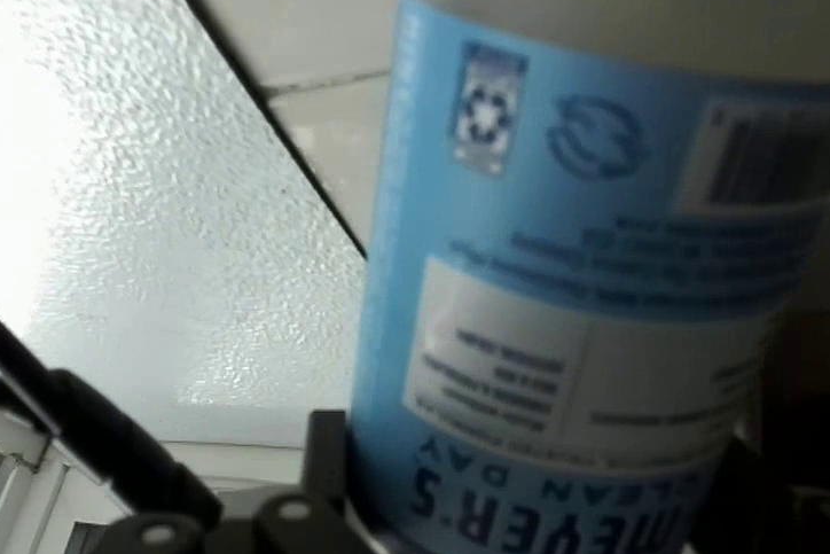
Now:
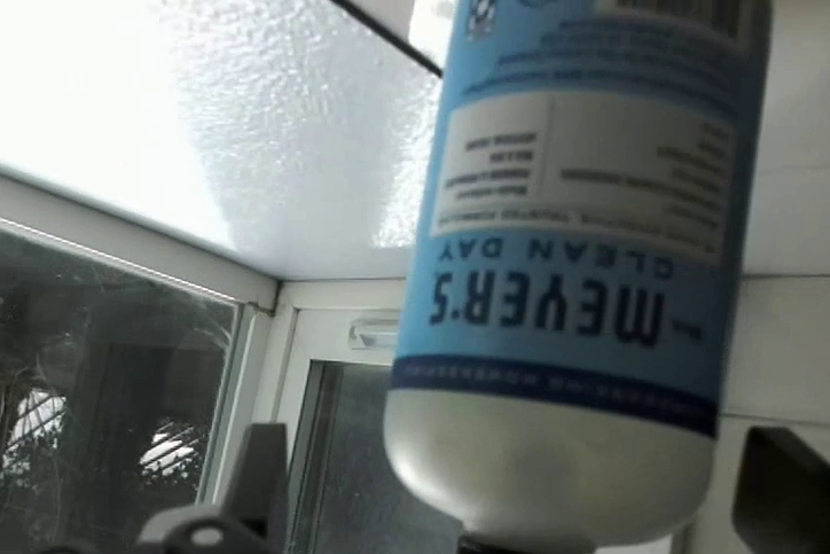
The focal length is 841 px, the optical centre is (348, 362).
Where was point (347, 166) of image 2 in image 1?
[194, 301]
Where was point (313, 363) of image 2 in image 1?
[77, 526]
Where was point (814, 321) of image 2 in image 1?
hidden
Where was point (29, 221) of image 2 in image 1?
out of view
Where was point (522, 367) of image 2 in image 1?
moved
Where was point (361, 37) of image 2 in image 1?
[274, 159]
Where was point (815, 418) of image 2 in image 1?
out of view
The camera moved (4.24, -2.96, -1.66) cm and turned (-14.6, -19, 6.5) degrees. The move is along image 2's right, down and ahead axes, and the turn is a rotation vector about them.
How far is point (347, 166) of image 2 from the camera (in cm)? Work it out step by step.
Match in image 1: (194, 301)
Lens distortion: small
With the camera's turn undone = (194, 301) rotated by (14.6, 19, -6.5) degrees = (457, 79)
Parallax in x = 457 - 347 = 110 px
Pixels from centre = 457 - 348 = 109 px
Depth = (focal length × move right - pixels from centre × move ahead) / parallax = (841 × 4.24 - 109 × (-1.66)) / 110 = (3565.84 - (-180.94)) / 110 = 3746.78 / 110 = 34.1 cm
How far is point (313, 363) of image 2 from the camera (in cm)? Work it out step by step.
Match in image 1: (77, 526)
Lens distortion: small
With the camera's turn undone = (77, 526) rotated by (14.6, 19, -6.5) degrees = (375, 318)
Parallax in x = 375 - 313 = 62 px
Pixels from centre = 375 - 348 = 27 px
Depth = (focal length × move right - pixels from centre × move ahead) / parallax = (841 × 4.24 - 27 × (-1.66)) / 62 = (3565.84 - (-44.82)) / 62 = 3610.66 / 62 = 58.2 cm
